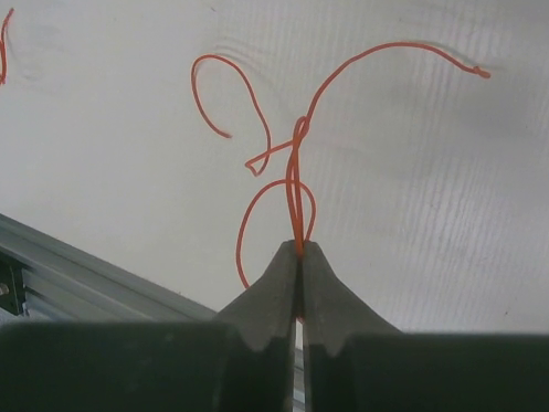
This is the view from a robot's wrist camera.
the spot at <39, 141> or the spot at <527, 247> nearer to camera spot at <527, 247>
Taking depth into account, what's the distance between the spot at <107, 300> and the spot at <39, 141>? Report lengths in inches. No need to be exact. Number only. 6
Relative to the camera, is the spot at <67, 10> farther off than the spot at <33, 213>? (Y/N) N
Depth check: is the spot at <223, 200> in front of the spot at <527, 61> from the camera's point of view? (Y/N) N
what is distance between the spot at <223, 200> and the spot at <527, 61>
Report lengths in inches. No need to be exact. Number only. 8
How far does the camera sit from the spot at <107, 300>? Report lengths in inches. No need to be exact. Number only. 17
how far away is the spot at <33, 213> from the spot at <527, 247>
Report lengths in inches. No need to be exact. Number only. 17
